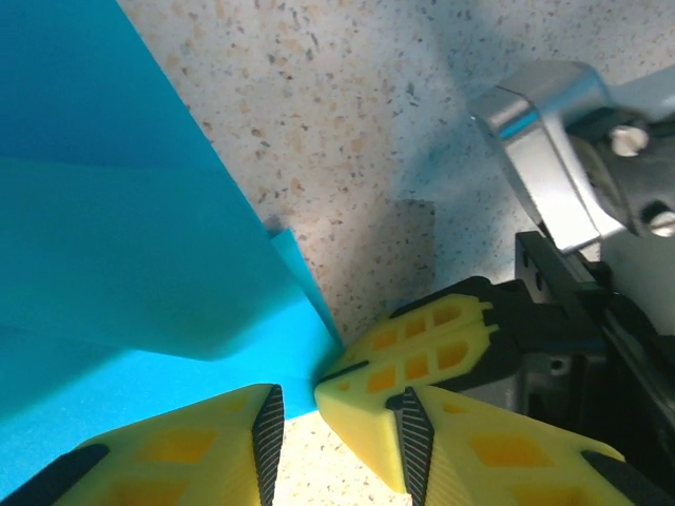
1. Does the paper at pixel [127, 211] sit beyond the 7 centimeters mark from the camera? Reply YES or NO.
YES.
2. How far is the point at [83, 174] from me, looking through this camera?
Approx. 8.2 centimeters.
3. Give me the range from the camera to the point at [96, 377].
Approx. 9.6 centimeters.
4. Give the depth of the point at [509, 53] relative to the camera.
Approx. 15.8 centimeters.
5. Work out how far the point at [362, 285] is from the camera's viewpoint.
Approx. 14.6 centimeters.
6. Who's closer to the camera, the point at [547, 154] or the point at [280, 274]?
The point at [547, 154].
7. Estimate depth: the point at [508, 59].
Approx. 15.9 centimeters.
